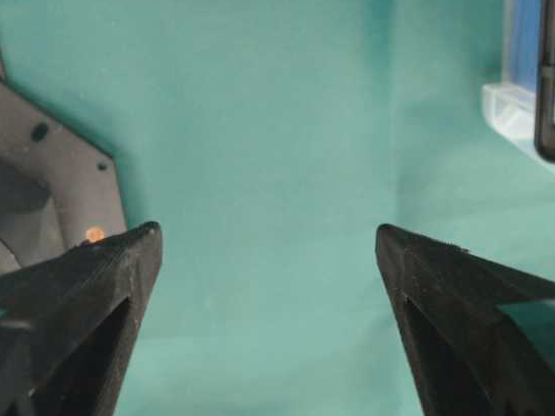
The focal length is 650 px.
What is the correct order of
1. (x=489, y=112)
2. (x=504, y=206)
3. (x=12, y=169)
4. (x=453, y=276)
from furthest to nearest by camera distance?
(x=504, y=206), (x=489, y=112), (x=12, y=169), (x=453, y=276)

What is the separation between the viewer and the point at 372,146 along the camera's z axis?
1.427ft

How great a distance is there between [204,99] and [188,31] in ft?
0.141

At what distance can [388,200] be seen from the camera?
45.2 cm

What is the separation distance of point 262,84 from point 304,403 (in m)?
0.256

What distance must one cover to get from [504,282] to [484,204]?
366 millimetres

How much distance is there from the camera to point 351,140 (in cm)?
43.1

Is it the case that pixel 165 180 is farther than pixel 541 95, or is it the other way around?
pixel 165 180

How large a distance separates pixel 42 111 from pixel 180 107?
0.083 m

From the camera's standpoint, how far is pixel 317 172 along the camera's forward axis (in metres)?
0.437

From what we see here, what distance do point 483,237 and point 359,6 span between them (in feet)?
0.625

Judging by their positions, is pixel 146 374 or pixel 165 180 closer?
pixel 165 180

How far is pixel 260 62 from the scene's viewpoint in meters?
0.404

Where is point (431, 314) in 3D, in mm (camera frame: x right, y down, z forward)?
(30, 21, 127)

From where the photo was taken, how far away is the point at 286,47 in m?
0.403

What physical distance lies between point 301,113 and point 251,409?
24.1 centimetres

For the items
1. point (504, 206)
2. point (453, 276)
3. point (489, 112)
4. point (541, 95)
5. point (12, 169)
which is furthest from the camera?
point (504, 206)

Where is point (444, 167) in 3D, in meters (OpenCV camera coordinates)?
(0.115, -0.028, 0.447)

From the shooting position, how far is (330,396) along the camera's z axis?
0.513m

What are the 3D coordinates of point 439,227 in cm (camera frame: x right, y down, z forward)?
(11.6, 1.4, 46.5)

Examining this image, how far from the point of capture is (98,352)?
0.135 m

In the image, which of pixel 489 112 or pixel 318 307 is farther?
pixel 318 307

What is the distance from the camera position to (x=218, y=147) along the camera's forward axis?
0.422 metres
